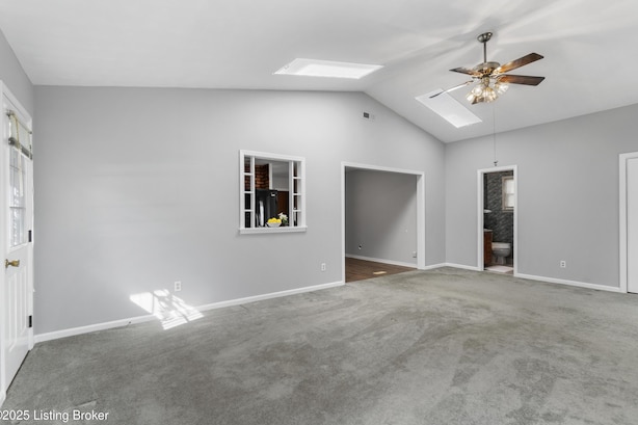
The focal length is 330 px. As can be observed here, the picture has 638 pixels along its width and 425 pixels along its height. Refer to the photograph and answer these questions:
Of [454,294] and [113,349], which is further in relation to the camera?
[454,294]

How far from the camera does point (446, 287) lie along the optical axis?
206 inches

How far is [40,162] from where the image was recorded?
3.26 metres

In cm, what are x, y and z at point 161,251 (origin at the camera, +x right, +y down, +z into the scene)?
(-181, 45, 382)

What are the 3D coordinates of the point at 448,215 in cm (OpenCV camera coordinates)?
(280, 7, 709)

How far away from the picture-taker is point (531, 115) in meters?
5.45

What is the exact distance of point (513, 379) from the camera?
92.8 inches

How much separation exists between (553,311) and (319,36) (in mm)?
4096

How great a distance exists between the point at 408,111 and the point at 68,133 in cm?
510

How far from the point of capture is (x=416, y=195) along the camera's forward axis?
6895 millimetres

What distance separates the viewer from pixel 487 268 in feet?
22.4

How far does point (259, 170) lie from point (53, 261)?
153 inches

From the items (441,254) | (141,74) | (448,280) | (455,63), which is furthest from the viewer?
(441,254)

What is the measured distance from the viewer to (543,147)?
564cm

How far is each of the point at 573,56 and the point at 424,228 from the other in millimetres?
3708

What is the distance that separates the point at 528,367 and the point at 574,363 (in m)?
0.41

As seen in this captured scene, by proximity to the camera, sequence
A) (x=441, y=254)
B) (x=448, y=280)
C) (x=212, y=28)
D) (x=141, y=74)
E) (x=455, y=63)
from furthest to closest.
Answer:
(x=441, y=254) → (x=448, y=280) → (x=455, y=63) → (x=141, y=74) → (x=212, y=28)

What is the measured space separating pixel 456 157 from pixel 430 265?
2.36 m

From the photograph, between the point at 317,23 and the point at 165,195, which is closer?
the point at 317,23

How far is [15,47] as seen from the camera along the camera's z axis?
100 inches

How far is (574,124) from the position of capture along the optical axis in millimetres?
5278

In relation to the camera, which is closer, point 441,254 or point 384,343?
point 384,343

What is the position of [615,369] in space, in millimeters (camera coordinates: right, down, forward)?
(2275, 1203, 2487)
